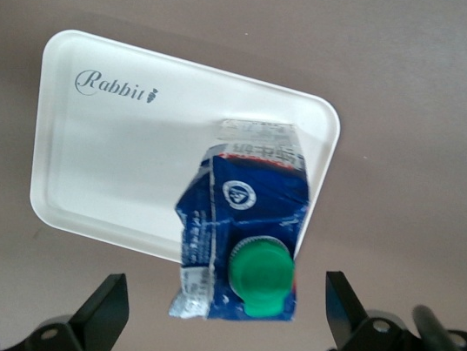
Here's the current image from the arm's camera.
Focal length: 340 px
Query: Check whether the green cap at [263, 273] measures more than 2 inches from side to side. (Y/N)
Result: N
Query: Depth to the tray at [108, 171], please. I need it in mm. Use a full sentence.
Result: The camera is separated from the tray at [108, 171] by 369 millimetres.
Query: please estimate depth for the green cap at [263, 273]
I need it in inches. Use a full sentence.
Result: The green cap at [263, 273] appears at a camera distance of 6.2 inches.
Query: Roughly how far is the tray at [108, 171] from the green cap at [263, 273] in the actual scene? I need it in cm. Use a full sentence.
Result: Going straight from the tray at [108, 171] to the green cap at [263, 273] covers 26.9 centimetres.
